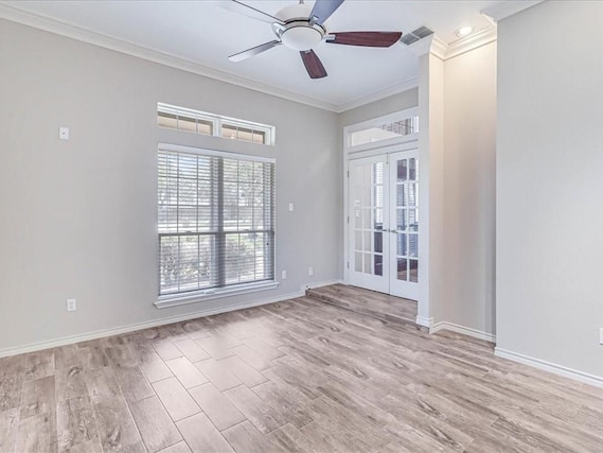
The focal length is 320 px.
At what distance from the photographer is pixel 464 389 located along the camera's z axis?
2.39m

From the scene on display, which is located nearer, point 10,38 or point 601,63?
point 601,63

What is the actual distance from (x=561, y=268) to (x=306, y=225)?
10.4 ft

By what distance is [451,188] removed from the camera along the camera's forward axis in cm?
359

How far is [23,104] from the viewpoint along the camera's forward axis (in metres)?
2.91

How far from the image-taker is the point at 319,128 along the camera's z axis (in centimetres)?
523

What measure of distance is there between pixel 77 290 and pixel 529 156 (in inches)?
171

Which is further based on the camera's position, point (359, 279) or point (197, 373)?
point (359, 279)

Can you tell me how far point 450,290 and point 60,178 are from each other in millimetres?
4169

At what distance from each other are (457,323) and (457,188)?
1.46 meters

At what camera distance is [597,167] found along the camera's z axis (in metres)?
2.42

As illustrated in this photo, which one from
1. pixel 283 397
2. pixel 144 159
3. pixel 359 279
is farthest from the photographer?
pixel 359 279

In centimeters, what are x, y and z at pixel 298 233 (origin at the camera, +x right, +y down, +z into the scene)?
(-5, 11, 496)

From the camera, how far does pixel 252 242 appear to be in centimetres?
454

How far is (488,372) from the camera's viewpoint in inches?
104

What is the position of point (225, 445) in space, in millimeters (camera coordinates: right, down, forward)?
(-424, 1210, 1794)

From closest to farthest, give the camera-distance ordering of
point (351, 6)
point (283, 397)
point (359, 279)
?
point (283, 397) → point (351, 6) → point (359, 279)

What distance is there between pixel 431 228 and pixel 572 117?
1.49m

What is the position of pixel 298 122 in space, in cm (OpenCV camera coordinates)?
(-5, -159, 496)

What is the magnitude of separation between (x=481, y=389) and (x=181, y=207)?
3.42 metres

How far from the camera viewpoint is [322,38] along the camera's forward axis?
234 cm

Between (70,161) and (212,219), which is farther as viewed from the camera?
(212,219)

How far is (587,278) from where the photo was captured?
2485mm
